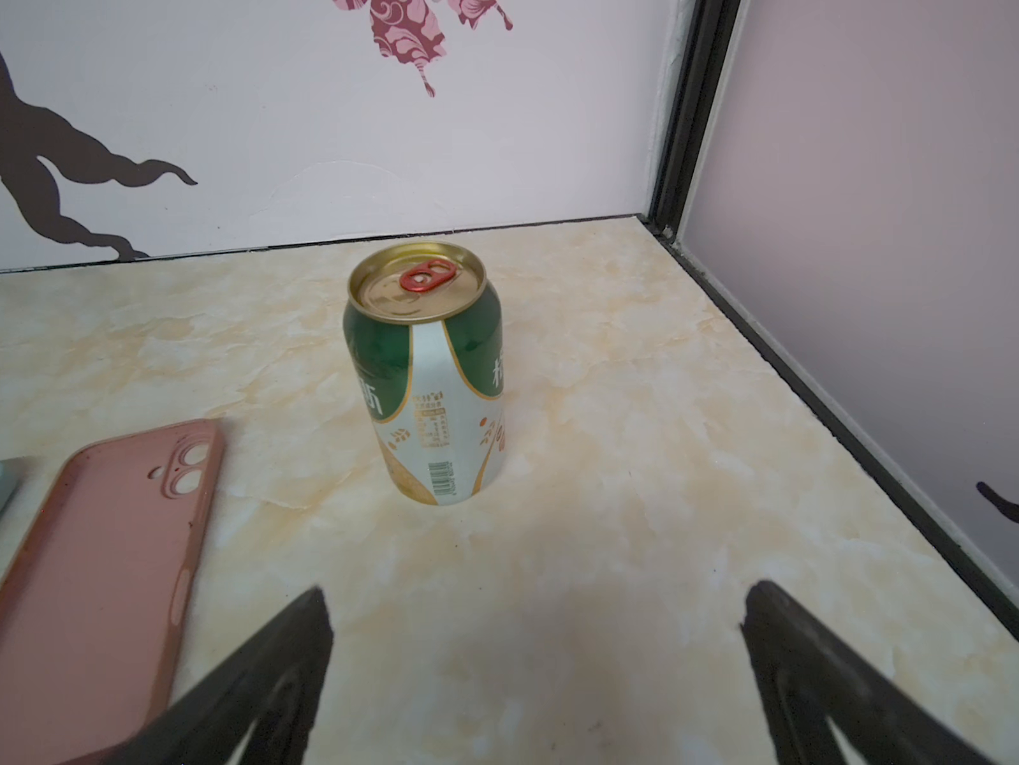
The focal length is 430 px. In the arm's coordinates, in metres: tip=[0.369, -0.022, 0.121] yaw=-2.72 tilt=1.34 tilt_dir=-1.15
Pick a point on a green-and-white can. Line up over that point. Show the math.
Green-and-white can: at (428, 391)
Going straight down, the gripper lands at: (534, 739)
Gap right in the picture ≈ -0.045 m
Gap up in the picture ≈ 0.084 m
Picture right, in the arm's axes = (cos(yaw), sin(yaw)) = (cos(-2.72), sin(-2.72)) = (-0.912, -0.409)
Picture up, in the arm's axes = (-sin(yaw), cos(yaw)) = (0.409, -0.912)
Move = gap right * picture right + gap up * picture up = -0.045 * (-0.912, -0.409) + 0.084 * (0.409, -0.912) = (0.075, -0.058) m
Target = tip + move = (0.369, -0.022) + (0.075, -0.058) = (0.444, -0.080) m
Length of the move = sqrt(0.075^2 + (-0.058)^2) = 0.095 m
Already lined up (within 0.02 m)? 0.095 >= 0.02, so no
